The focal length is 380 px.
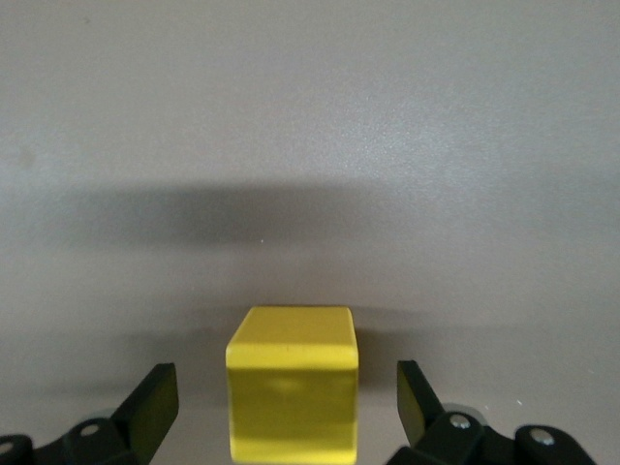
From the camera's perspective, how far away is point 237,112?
175 millimetres

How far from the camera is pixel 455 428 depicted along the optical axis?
0.334 ft

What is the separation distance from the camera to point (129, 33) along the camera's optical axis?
173 mm

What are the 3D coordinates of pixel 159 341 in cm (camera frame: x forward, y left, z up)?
(19.1, 7.9, -5.5)

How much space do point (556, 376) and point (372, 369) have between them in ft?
0.30

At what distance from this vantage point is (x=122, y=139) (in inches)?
7.05

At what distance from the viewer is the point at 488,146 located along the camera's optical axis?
172 millimetres

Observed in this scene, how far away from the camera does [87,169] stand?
0.18 m

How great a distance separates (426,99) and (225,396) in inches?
6.97

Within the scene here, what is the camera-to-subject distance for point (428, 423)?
0.11m

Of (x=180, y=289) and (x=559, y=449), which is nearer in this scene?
(x=559, y=449)

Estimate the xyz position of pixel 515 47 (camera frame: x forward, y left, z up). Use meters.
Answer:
(0.166, -0.091, 0.083)

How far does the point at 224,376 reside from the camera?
192mm

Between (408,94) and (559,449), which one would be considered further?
(408,94)

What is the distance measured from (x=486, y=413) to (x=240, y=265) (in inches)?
5.69

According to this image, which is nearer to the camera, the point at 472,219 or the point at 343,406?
the point at 343,406

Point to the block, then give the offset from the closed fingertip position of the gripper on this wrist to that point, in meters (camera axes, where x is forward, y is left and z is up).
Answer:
(293, 388), offset (-0.029, -0.004, 0.004)

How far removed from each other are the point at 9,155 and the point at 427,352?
22.8cm
